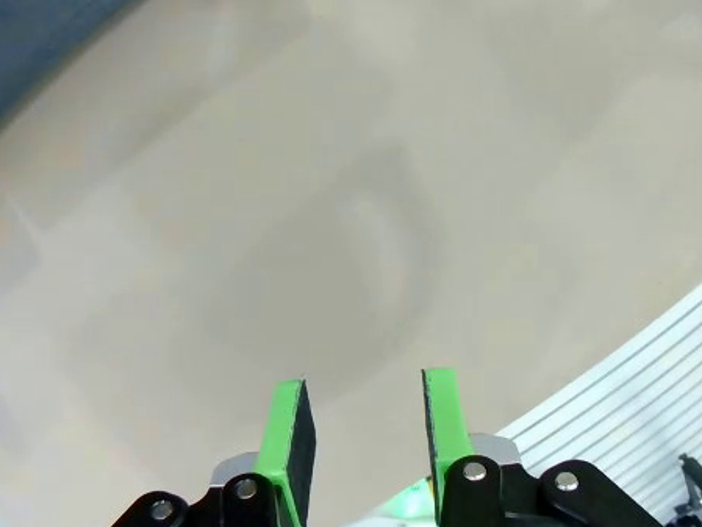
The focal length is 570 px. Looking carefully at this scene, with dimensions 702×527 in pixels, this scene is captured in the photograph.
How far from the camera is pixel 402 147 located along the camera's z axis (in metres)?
0.34

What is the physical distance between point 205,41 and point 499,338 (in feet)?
0.93

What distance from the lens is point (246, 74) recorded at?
31.5cm

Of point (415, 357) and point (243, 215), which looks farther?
point (415, 357)

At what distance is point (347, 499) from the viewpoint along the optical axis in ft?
1.46

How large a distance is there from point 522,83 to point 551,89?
0.02 metres

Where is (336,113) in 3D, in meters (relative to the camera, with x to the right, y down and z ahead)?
(-0.009, -0.089, 0.330)

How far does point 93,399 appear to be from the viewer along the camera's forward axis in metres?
0.38

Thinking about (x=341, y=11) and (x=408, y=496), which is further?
(x=408, y=496)

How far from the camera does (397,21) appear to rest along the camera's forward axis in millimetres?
313

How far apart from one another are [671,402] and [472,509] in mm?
695

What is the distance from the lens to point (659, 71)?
1.121ft

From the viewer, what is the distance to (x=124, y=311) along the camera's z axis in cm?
36.0

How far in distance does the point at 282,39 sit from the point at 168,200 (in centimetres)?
12.0

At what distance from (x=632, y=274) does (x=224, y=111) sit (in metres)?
0.32

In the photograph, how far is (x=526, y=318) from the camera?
1.312ft

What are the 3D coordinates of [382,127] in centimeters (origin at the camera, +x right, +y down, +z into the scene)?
(1.9, -8.2, 33.7)

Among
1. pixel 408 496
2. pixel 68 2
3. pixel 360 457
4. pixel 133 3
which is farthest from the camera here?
pixel 408 496

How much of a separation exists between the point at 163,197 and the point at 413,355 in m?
0.20

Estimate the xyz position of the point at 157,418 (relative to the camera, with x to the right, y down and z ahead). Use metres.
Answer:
(-0.143, 0.115, 0.393)

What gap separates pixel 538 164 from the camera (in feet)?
1.17

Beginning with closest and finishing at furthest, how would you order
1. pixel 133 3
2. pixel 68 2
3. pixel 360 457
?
1. pixel 68 2
2. pixel 133 3
3. pixel 360 457
